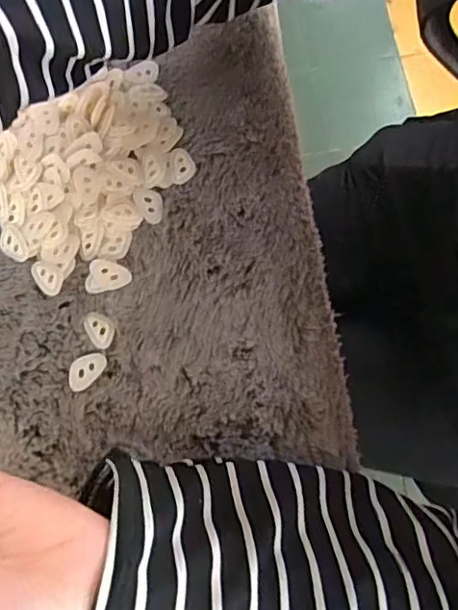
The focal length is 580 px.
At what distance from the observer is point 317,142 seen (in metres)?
1.181

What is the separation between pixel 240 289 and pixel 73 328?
0.106 metres

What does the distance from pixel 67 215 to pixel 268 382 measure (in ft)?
0.542

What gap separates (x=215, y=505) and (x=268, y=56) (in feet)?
0.998

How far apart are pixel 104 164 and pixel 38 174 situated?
0.043 m

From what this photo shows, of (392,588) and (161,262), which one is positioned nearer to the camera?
(392,588)

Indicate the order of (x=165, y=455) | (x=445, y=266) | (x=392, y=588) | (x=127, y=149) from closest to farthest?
(x=392, y=588)
(x=165, y=455)
(x=127, y=149)
(x=445, y=266)

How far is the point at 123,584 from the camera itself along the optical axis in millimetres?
230

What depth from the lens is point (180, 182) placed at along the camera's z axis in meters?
0.378

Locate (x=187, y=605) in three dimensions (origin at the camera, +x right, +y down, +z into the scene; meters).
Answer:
(-0.017, 0.121, 0.239)

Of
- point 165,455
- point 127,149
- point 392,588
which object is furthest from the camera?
point 127,149

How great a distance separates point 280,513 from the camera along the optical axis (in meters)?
0.293

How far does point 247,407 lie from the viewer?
345 millimetres

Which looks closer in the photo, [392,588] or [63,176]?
[392,588]

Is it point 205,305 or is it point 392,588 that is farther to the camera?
point 205,305

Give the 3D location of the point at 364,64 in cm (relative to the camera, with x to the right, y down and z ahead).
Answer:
(26.8, -48.1, 116.2)

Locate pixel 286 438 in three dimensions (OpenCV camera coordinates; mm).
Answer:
(33, 77, 345)

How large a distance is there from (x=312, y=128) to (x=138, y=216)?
891 millimetres

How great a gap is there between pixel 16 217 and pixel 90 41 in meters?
0.132

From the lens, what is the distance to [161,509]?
0.262m

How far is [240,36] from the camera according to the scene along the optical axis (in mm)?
410

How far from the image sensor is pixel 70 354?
0.351m

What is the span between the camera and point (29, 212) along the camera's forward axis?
36.8cm
